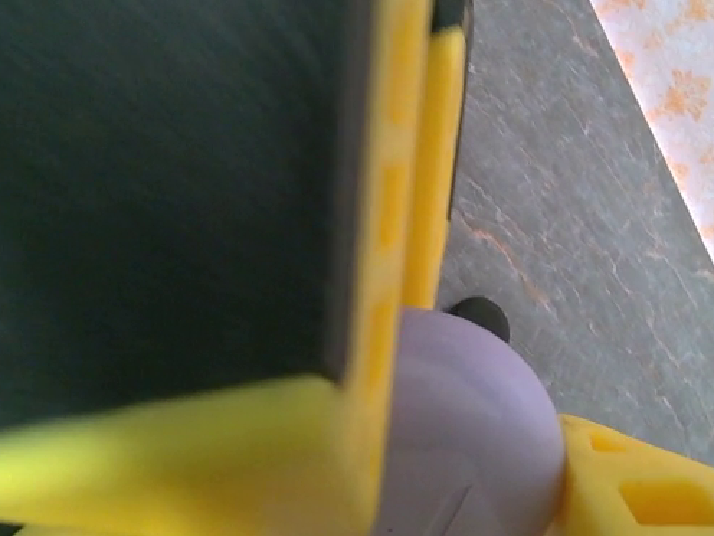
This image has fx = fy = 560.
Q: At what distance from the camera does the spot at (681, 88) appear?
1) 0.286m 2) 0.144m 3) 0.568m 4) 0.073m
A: 3)
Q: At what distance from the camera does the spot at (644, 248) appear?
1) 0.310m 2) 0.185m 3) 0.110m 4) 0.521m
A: 4)
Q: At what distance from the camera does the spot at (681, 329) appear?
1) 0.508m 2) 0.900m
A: 1)
